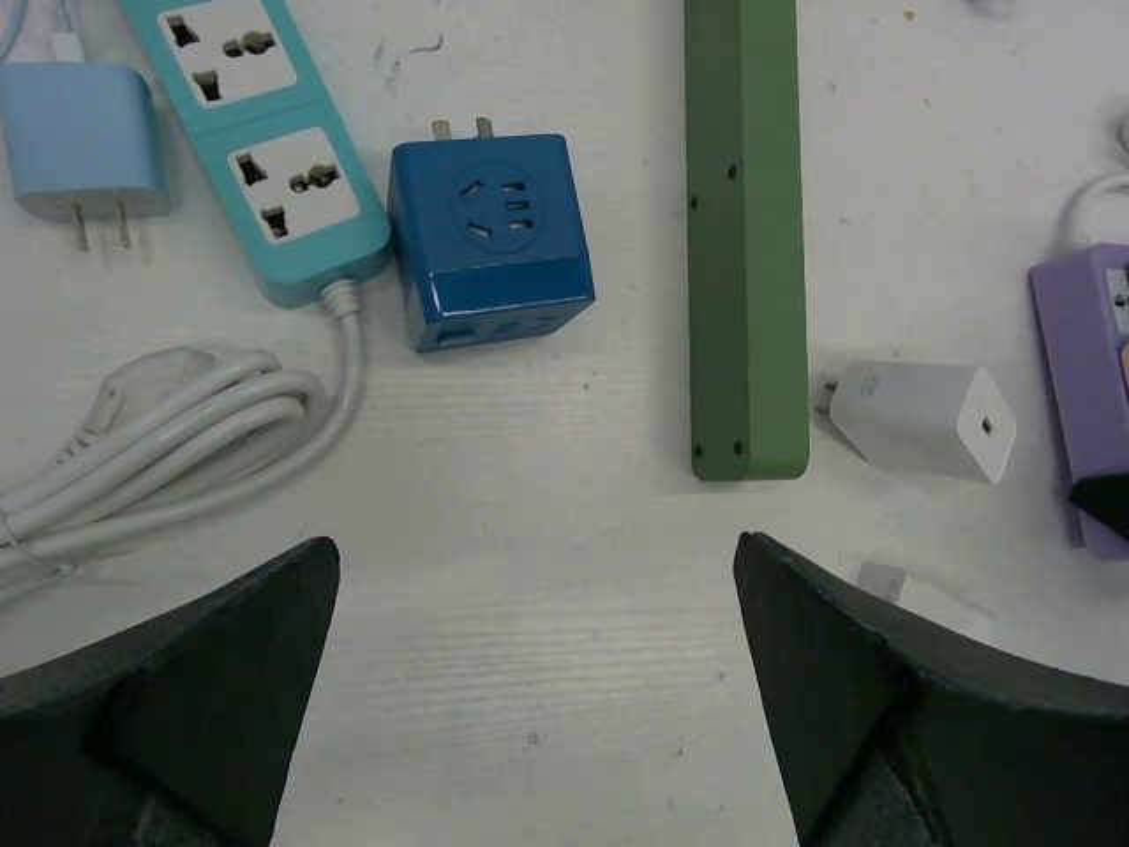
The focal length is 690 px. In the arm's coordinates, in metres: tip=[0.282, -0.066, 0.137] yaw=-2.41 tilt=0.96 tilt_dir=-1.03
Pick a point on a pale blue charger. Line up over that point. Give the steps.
Pale blue charger: at (82, 150)
Where the gripper would land: (463, 518)
Offset right in the picture ~ -0.128 m
Offset up in the picture ~ 0.119 m
Picture right, in the arm's axes = (cos(yaw), sin(yaw)) = (cos(-2.41), sin(-2.41)) = (-0.744, -0.668)
Picture up, in the arm's axes = (-sin(yaw), cos(yaw)) = (0.668, -0.744)
Move = offset right * picture right + offset up * picture up = -0.128 * (-0.744, -0.668) + 0.119 * (0.668, -0.744) = (0.175, -0.003) m
Target = tip + move = (0.282, -0.066) + (0.175, -0.003) = (0.457, -0.069) m
Distance to move = sqrt(0.175**2 + (-0.003)**2) = 0.175 m
Lined up before the move (within 0.02 m)? 0.175 >= 0.02, so no
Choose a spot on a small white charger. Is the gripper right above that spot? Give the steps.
Small white charger: at (916, 419)
Where the gripper would land: (463, 518)
Offset right in the picture ~ 0.171 m
Offset up in the picture ~ 0.040 m
Picture right, in the arm's axes = (cos(yaw), sin(yaw)) = (cos(-2.41), sin(-2.41)) = (-0.744, -0.668)
Picture up, in the arm's axes = (-sin(yaw), cos(yaw)) = (0.668, -0.744)
Move = offset right * picture right + offset up * picture up = 0.171 * (-0.744, -0.668) + 0.040 * (0.668, -0.744) = (-0.101, -0.144) m
Target = tip + move = (0.282, -0.066) + (-0.101, -0.144) = (0.181, -0.210) m
Distance to move = sqrt((-0.101)**2 + (-0.144)**2) = 0.176 m
Lined up (within 0.02 m)? 0.176 >= 0.02, so no
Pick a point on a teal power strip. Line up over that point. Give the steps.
Teal power strip: at (267, 150)
Where the gripper would land: (463, 518)
Offset right in the picture ~ -0.072 m
Offset up in the picture ~ 0.125 m
Picture right, in the arm's axes = (cos(yaw), sin(yaw)) = (cos(-2.41), sin(-2.41)) = (-0.744, -0.668)
Picture up, in the arm's axes = (-sin(yaw), cos(yaw)) = (0.668, -0.744)
Move = offset right * picture right + offset up * picture up = -0.072 * (-0.744, -0.668) + 0.125 * (0.668, -0.744) = (0.137, -0.045) m
Target = tip + move = (0.282, -0.066) + (0.137, -0.045) = (0.419, -0.111) m
Distance to move = sqrt(0.137**2 + (-0.045)**2) = 0.144 m
Lined up before the move (within 0.02 m)? 0.144 >= 0.02, so no
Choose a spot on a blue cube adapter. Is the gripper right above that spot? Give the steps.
Blue cube adapter: at (494, 237)
Where the gripper would land: (463, 518)
Offset right in the picture ~ 0.001 m
Offset up in the picture ~ 0.093 m
Picture right, in the arm's axes = (cos(yaw), sin(yaw)) = (cos(-2.41), sin(-2.41)) = (-0.744, -0.668)
Picture up, in the arm's axes = (-sin(yaw), cos(yaw)) = (0.668, -0.744)
Move = offset right * picture right + offset up * picture up = 0.001 * (-0.744, -0.668) + 0.093 * (0.668, -0.744) = (0.061, -0.070) m
Target = tip + move = (0.282, -0.066) + (0.061, -0.070) = (0.343, -0.136) m
Distance to move = sqrt(0.061**2 + (-0.070)**2) = 0.093 m
Lined up (within 0.02 m)? 0.093 >= 0.02, so no
